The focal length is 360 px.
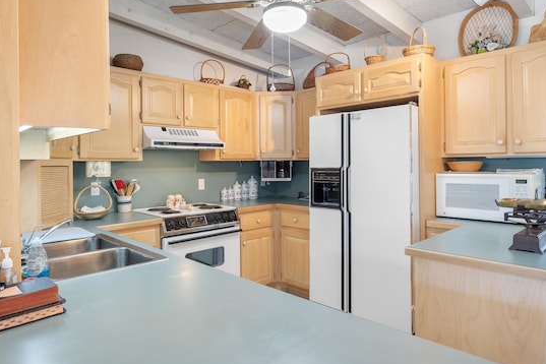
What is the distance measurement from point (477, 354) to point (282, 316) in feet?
4.48

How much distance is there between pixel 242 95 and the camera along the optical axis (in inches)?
152

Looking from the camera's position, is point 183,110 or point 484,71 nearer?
point 484,71

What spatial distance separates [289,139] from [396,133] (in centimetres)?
152

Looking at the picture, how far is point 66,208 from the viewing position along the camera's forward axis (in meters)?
2.61

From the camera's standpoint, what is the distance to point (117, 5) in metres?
2.87

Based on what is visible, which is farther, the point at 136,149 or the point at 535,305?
the point at 136,149

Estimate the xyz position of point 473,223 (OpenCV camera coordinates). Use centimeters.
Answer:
(142, 29, 263)

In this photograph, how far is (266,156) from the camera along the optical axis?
13.1 feet

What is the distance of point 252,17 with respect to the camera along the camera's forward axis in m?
2.96

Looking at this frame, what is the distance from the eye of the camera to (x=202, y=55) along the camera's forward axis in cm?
384

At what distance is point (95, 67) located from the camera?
1250 millimetres

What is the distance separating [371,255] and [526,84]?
1.61m

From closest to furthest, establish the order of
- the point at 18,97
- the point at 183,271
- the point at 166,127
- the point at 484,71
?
1. the point at 18,97
2. the point at 183,271
3. the point at 484,71
4. the point at 166,127

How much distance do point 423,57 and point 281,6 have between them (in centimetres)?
137

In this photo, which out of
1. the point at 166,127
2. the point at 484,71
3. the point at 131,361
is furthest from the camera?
the point at 166,127

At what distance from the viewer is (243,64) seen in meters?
4.23

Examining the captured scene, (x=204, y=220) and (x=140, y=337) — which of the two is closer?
(x=140, y=337)

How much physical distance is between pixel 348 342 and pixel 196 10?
6.30 ft

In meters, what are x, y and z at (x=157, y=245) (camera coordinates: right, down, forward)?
(-0.93, 0.51, 2.87)

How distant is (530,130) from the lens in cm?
255

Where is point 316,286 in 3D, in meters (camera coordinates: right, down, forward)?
(0.38, 0.91, 3.21)

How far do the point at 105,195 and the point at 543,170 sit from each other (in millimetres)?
3513
